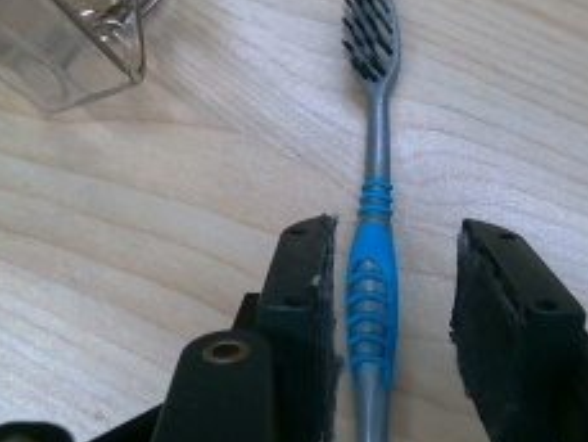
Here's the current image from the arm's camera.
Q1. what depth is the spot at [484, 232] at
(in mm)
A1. 94 millimeters.

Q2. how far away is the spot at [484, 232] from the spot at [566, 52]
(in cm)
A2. 8.7 centimeters.

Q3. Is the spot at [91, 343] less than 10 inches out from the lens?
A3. Yes.

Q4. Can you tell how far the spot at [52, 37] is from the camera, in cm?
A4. 12.0 centimeters.

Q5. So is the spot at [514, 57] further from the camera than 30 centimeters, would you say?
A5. No.

